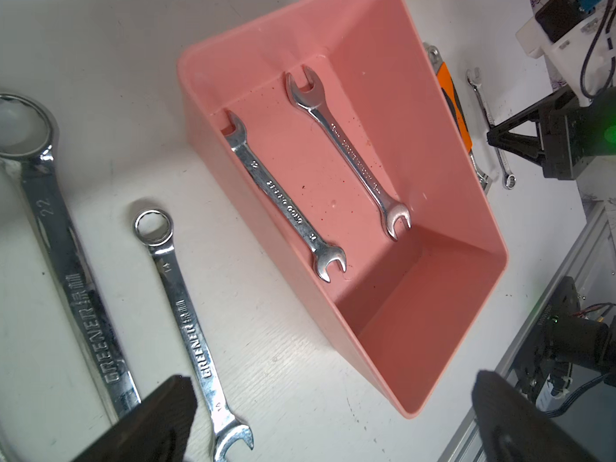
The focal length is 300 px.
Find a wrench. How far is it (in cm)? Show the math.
Location: (310, 99)
Edges: (305, 90), (395, 223)
Span in the image = √((395 - 305)² + (223 - 90)²) = 161 px
Real span ≈ 14.0 cm
Depth = focal length · real span / span in the image = 300 · 14.0 / 161 = 26.1 cm
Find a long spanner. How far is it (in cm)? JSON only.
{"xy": [328, 253], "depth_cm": 25.0}
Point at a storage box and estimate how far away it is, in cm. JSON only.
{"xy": [395, 312], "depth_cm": 27.3}
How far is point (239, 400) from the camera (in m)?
0.214
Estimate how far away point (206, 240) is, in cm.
20.5
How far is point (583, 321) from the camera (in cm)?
42.2
